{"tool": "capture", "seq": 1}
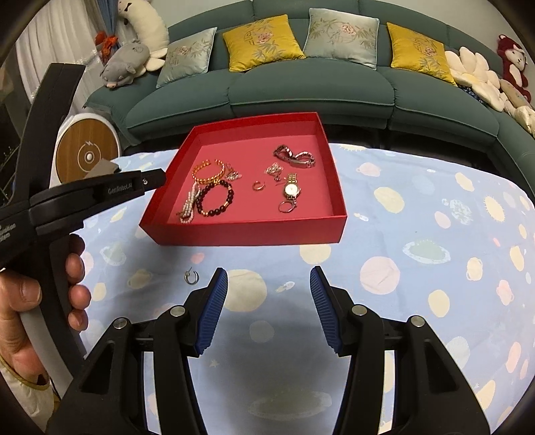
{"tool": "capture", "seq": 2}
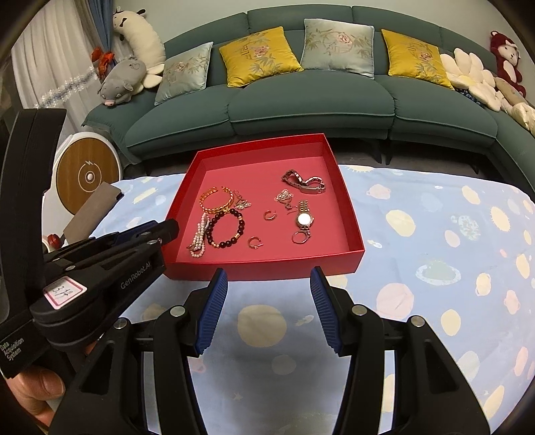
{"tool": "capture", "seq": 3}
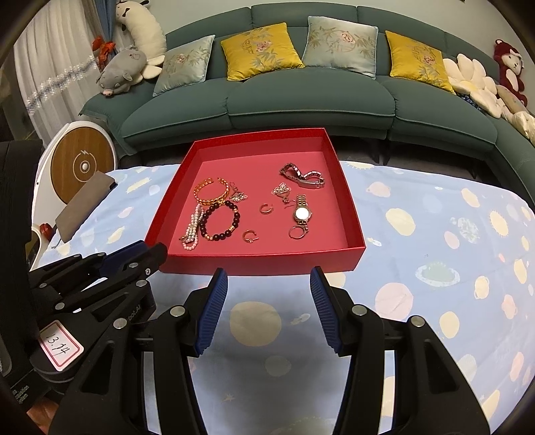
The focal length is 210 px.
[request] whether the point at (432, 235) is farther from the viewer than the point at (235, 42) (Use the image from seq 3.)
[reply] No.
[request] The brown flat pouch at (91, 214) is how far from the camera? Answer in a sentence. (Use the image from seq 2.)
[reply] The brown flat pouch at (91, 214) lies at roughly 38.1 centimeters from the camera.
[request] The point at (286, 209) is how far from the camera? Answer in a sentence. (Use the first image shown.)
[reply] The scene depth at the point at (286, 209) is 26.6 centimeters.
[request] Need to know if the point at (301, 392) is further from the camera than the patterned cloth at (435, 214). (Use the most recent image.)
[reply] No.
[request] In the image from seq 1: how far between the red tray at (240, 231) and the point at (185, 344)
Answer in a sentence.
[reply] As the crow flies, the red tray at (240, 231) to the point at (185, 344) is 15.5 centimeters.
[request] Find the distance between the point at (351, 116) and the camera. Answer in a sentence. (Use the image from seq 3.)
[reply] Relative to the camera, the point at (351, 116) sits at a depth of 69.0 centimeters.
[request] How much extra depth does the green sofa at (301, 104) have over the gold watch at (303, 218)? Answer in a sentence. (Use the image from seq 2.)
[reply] The depth of the green sofa at (301, 104) exceeds that of the gold watch at (303, 218) by 44.7 centimeters.
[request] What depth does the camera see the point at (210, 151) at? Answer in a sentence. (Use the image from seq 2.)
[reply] In camera coordinates, the point at (210, 151) has a depth of 36.8 centimeters.
